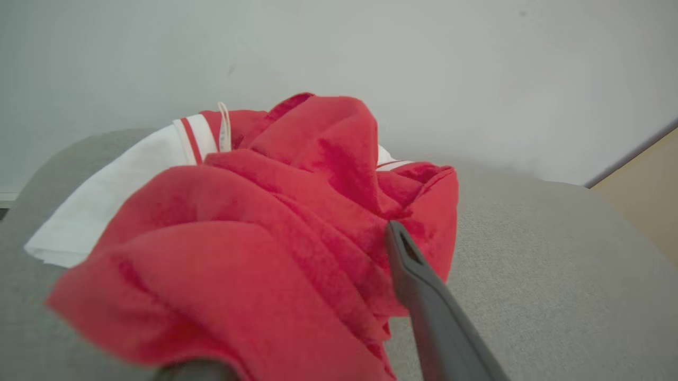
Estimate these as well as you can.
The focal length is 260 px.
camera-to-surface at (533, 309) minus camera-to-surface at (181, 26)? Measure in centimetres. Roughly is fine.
about -7 centimetres
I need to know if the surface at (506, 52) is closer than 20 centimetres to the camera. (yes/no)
no
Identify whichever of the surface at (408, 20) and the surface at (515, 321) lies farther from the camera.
the surface at (408, 20)
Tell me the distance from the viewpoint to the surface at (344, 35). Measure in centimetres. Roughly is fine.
about 31 centimetres
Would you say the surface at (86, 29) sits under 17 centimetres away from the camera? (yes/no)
no
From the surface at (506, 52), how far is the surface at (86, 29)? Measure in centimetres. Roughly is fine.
about 53 centimetres
